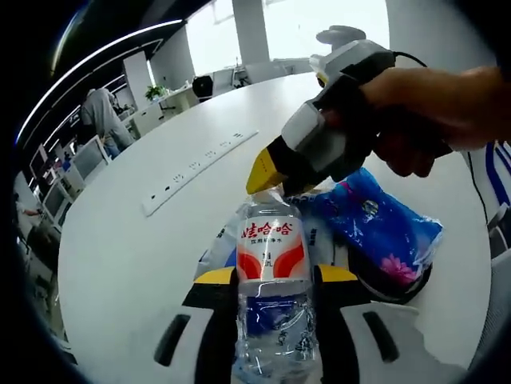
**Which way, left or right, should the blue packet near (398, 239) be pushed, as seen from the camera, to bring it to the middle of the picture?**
left

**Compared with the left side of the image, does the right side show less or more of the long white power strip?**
less

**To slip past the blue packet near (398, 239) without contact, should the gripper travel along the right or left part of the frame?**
left

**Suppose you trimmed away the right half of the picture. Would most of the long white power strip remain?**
yes

